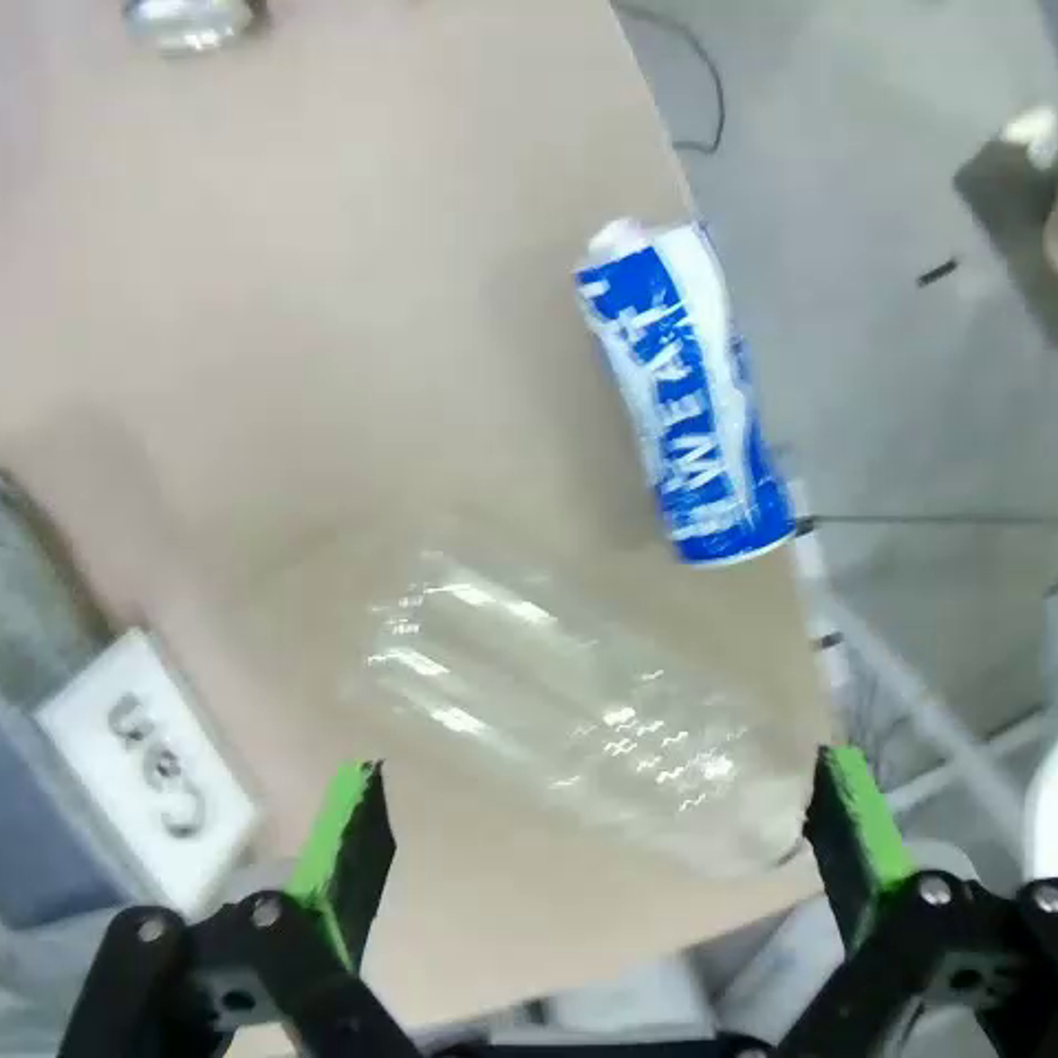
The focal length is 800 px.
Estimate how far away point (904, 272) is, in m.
1.197
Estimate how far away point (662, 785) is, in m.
0.382
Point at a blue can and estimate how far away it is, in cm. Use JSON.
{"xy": [655, 303], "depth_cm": 26.4}
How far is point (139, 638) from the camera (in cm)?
31.2
